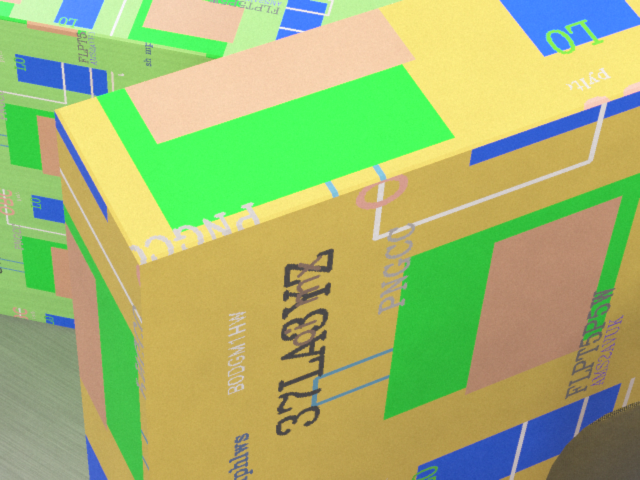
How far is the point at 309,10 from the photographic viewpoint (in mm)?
642

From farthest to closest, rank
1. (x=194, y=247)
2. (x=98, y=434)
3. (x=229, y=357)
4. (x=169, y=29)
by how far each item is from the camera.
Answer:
(x=169, y=29)
(x=98, y=434)
(x=229, y=357)
(x=194, y=247)

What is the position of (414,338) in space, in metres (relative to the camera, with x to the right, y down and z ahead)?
(0.027, 0.028, 0.503)

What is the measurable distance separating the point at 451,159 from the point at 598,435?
0.079 meters

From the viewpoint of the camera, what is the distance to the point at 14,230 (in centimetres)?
72.5

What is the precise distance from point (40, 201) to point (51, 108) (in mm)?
56

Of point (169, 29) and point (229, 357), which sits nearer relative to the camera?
point (229, 357)

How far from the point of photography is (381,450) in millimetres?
543

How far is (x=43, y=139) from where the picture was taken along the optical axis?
2.226 ft

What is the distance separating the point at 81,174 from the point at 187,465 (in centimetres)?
9.7

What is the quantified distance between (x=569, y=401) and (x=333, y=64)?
170 mm

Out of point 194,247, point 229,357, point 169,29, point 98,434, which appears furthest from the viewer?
point 169,29

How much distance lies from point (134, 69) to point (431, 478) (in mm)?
183

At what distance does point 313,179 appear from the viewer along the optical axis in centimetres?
43.8

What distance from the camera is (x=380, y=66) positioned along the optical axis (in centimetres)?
46.4

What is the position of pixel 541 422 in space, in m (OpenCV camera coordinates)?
(0.072, 0.059, 0.580)

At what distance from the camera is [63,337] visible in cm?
76.8

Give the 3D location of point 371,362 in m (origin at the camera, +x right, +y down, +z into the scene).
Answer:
(0.014, 0.034, 0.502)

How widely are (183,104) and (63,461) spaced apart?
1.021ft

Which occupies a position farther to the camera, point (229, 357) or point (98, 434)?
point (98, 434)

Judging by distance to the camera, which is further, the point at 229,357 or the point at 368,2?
the point at 368,2

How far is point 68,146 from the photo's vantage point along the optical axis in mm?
448

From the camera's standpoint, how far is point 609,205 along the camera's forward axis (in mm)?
499
